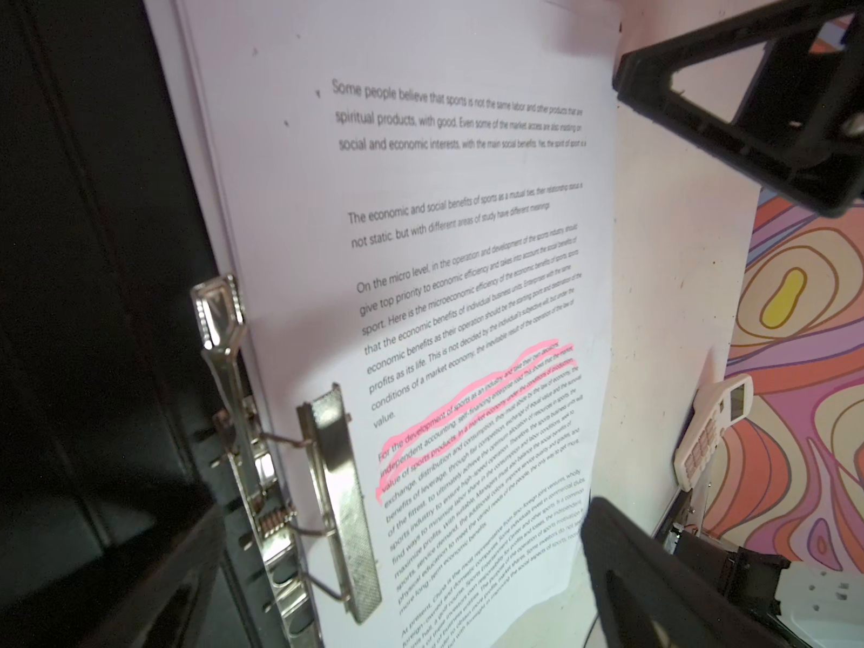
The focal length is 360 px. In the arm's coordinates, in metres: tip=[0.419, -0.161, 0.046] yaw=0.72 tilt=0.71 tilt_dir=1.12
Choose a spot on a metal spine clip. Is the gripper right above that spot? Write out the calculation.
Metal spine clip: pixel (273, 534)
Going straight down, the gripper lands at: (370, 508)
Error right in the picture: about -0.021 m
Error up in the picture: about -0.011 m
Picture right, in the arm's axes = (cos(yaw), sin(yaw)) = (cos(0.72), sin(0.72)) = (0.752, 0.659)
Picture up, in the arm's axes = (-sin(yaw), cos(yaw)) = (-0.659, 0.752)
Move = error right * picture right + error up * picture up = -0.021 * (0.752, 0.659) + (-0.011) * (-0.659, 0.752) = (-0.009, -0.022) m
Goal = tip + move = (0.419, -0.161) + (-0.009, -0.022) = (0.410, -0.183) m
Length of the move = sqrt((-0.009)^2 + (-0.022)^2) = 0.024 m
Lined up (within 0.02 m)? 0.024 >= 0.02, so no
